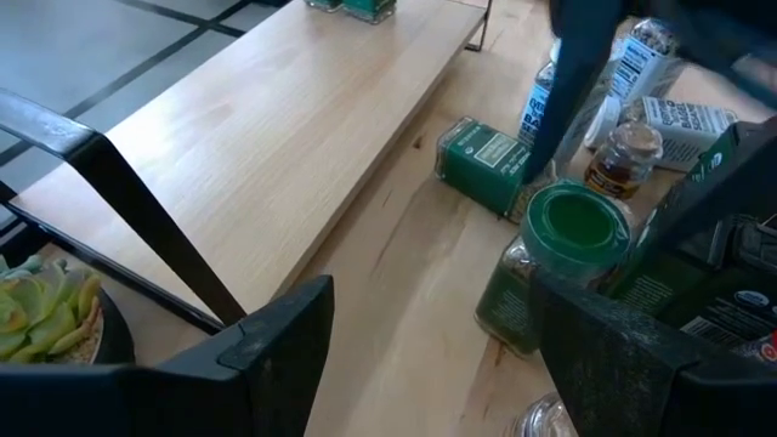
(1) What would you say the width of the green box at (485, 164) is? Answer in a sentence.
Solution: Edge to edge, the green box at (485, 164) spans 6.7 cm.
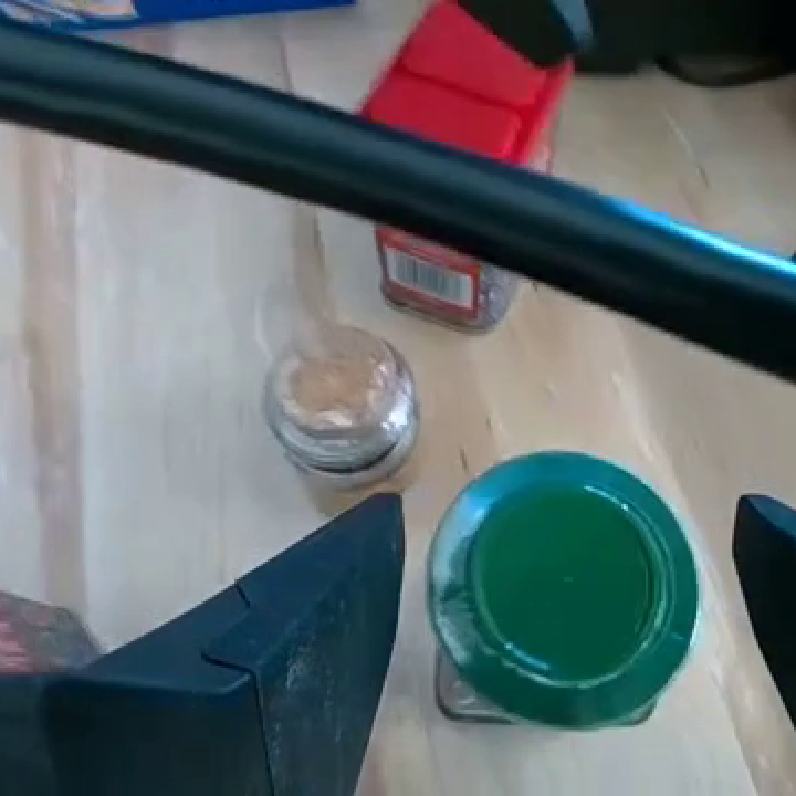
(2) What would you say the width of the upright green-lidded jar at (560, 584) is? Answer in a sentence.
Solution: Edge to edge, the upright green-lidded jar at (560, 584) spans 4.5 cm.
